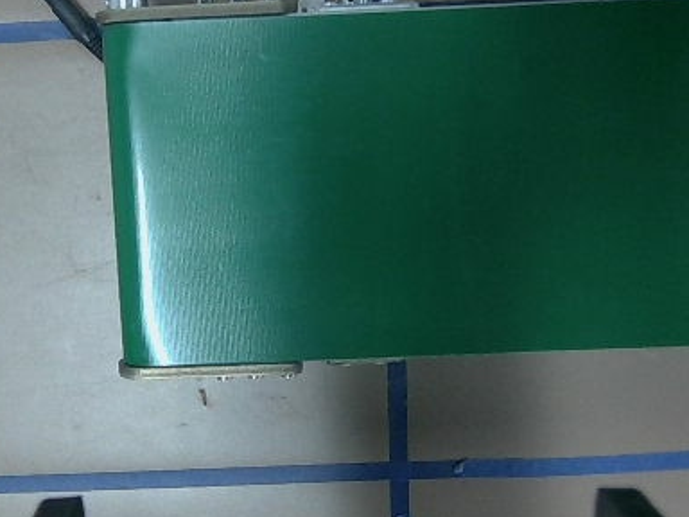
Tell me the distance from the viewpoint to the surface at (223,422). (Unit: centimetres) 44.2 cm
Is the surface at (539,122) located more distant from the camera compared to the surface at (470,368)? nope
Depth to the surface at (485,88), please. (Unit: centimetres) 35.2 cm
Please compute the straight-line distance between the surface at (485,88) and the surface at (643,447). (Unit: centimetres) 22.4 cm
